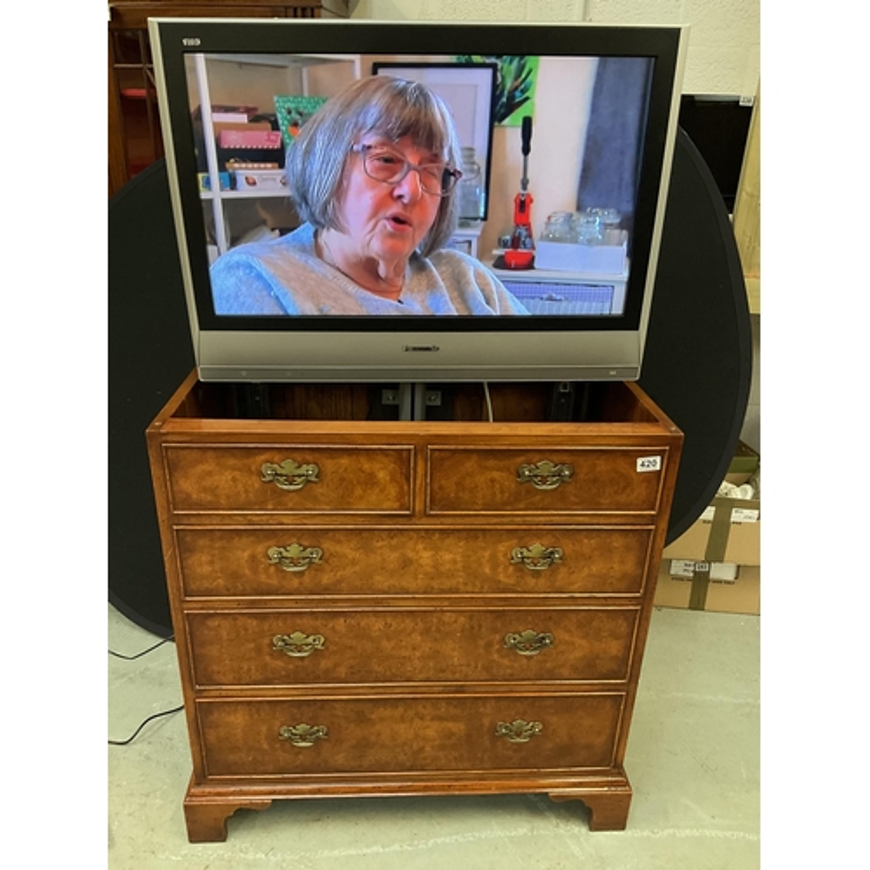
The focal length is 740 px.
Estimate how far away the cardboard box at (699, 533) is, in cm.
203.3
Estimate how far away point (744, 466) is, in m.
2.12
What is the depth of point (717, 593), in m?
2.13
